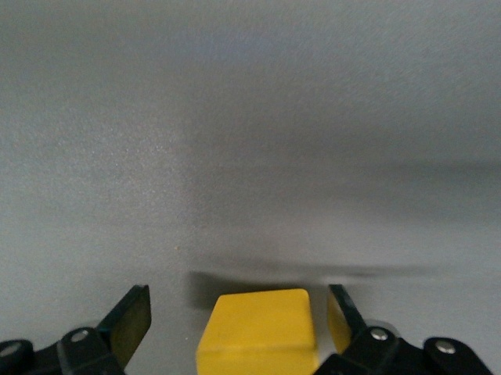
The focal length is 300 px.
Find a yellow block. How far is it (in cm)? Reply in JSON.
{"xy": [260, 333], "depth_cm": 12.6}
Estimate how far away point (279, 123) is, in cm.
15.6
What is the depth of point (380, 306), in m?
0.163
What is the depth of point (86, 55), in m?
0.160
